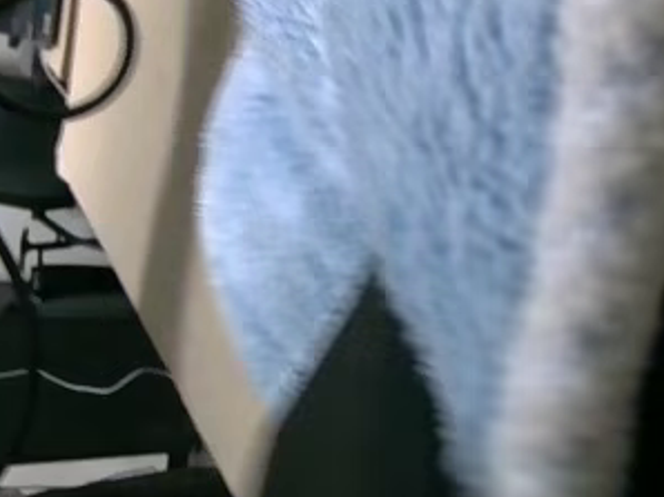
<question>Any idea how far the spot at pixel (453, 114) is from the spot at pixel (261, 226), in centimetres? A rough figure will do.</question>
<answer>Roughly 6 cm.</answer>
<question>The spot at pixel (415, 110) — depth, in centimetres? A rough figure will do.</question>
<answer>Roughly 6 cm.</answer>
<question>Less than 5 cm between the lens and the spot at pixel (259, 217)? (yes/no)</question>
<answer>No.</answer>
